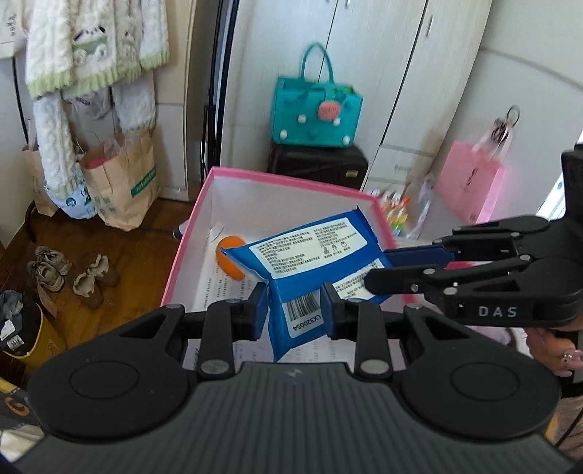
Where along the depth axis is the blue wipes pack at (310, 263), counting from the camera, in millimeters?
The camera is 172mm from the blue wipes pack at (310, 263).

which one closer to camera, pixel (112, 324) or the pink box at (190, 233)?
That would be the pink box at (190, 233).

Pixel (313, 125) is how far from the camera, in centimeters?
Maybe 86.2cm.

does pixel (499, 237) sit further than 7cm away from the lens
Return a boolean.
True

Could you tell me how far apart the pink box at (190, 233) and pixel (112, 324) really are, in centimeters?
Roughly 89.1cm.

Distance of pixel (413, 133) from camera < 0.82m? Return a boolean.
False

